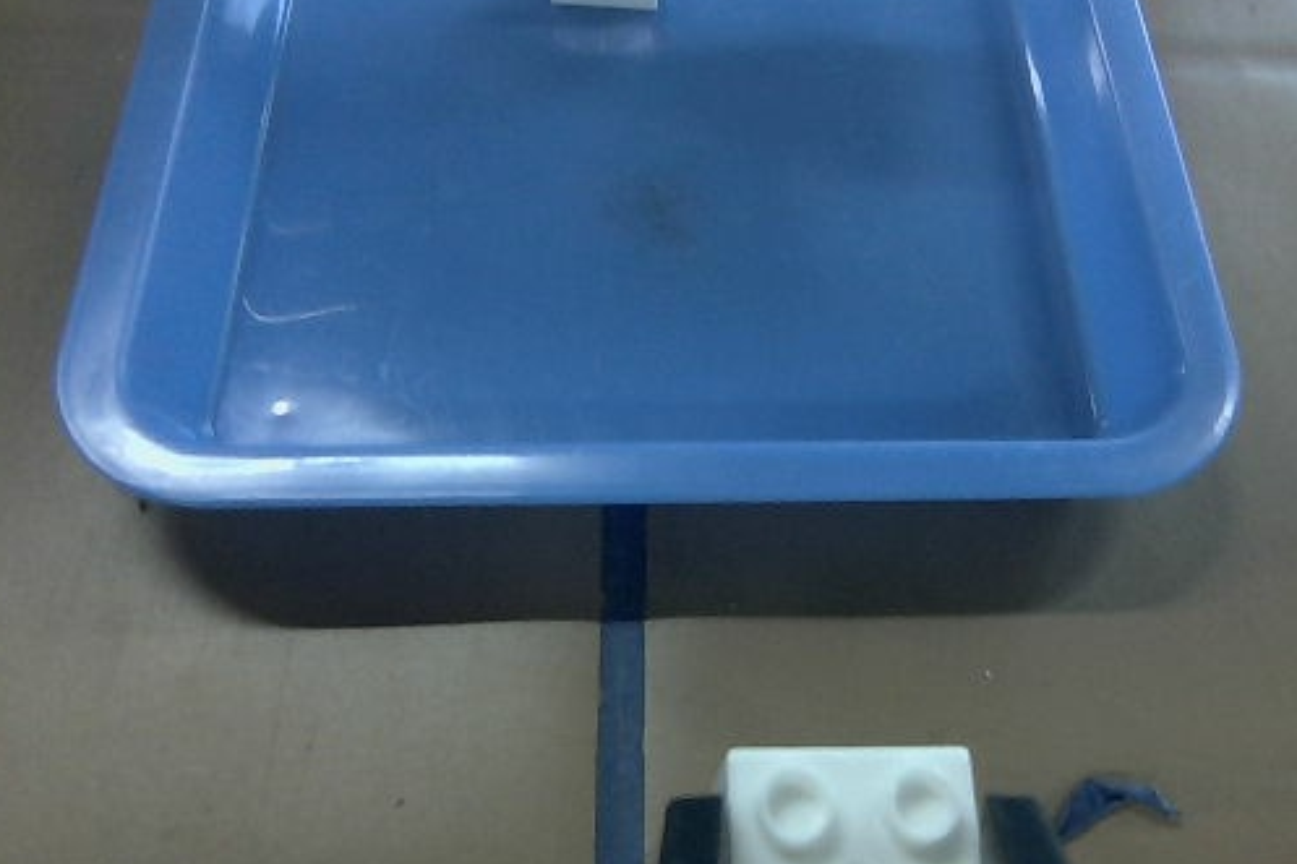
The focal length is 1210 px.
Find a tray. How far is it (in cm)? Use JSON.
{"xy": [831, 228], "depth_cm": 33.2}
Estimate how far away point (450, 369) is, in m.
0.301
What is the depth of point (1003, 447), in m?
0.265
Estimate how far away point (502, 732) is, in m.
0.259
